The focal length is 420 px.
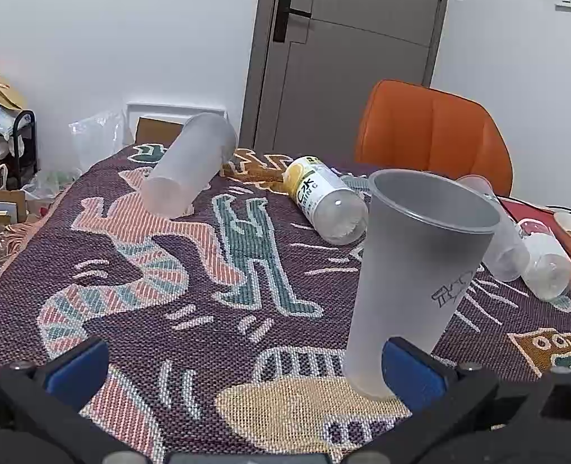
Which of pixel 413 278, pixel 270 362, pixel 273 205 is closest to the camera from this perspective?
pixel 413 278

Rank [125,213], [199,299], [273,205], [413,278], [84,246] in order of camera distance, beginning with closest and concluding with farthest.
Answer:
[413,278], [199,299], [84,246], [125,213], [273,205]

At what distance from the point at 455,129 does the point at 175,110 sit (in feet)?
3.99

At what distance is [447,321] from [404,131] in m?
0.82

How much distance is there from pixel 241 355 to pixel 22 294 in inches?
7.45

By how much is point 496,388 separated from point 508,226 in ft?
1.49

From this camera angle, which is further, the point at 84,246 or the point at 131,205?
the point at 131,205

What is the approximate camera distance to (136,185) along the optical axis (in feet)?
1.66

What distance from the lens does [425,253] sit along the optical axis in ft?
0.68

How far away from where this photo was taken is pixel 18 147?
151.3 centimetres

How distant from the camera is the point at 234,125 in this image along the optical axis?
1842 mm

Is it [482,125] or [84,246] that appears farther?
[482,125]

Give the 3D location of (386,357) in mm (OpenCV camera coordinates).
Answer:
(35, 43, 137)

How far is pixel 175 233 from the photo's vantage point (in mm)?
415

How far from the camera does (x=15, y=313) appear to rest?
272mm

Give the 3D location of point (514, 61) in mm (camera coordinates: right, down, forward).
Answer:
(839, -613, 1254)

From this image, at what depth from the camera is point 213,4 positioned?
1.57m

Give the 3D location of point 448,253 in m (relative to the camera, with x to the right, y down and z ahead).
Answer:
(0.084, 0.011, 0.203)

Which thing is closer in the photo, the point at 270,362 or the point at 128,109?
the point at 270,362

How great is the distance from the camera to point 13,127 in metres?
1.44

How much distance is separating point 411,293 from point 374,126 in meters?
0.77

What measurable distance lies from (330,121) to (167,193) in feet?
5.14

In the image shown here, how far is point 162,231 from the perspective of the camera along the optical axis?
41.4cm
